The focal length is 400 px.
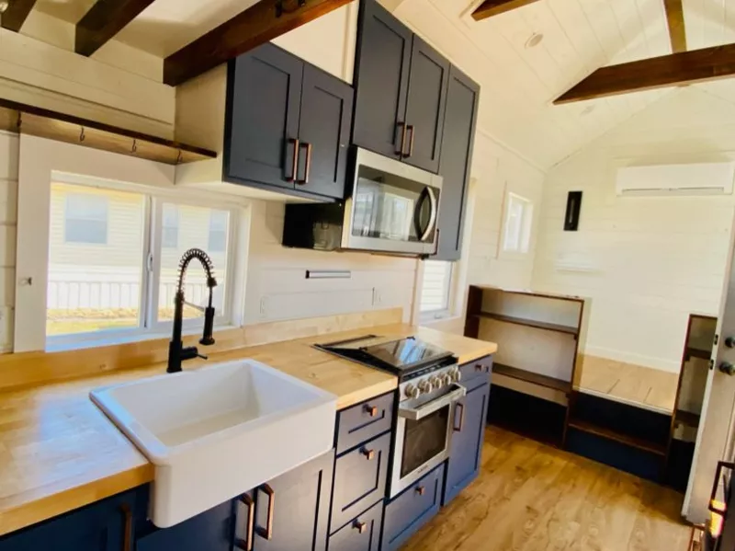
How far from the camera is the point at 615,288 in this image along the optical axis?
4.73m

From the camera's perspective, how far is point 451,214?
2.54 meters

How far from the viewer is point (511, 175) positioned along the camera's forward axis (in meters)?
4.18

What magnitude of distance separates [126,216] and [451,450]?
1.94 m

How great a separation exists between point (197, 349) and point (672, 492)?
126 inches

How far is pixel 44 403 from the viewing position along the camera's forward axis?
1188 millimetres

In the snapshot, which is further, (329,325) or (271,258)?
(329,325)

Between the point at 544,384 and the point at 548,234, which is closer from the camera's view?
the point at 544,384

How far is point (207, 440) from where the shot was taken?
1.02m

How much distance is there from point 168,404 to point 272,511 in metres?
0.55

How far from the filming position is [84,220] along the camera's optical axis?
4.94 feet

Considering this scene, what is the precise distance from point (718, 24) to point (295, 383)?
4.13 m

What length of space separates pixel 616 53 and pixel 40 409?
4396 millimetres

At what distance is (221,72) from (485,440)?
3112mm

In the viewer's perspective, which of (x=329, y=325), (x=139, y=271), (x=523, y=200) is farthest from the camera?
(x=523, y=200)

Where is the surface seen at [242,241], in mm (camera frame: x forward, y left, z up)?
(1896, 601, 163)

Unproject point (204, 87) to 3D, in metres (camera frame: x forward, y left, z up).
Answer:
(1.43, 0.59, 0.68)

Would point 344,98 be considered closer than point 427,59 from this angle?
Yes

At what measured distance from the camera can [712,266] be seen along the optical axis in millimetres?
4184

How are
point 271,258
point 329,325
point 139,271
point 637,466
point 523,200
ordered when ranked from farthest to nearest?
1. point 523,200
2. point 637,466
3. point 329,325
4. point 271,258
5. point 139,271

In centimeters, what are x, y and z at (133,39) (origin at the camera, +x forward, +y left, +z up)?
(137, 81, 82)

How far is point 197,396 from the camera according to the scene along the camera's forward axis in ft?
4.95

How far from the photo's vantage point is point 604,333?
15.8ft
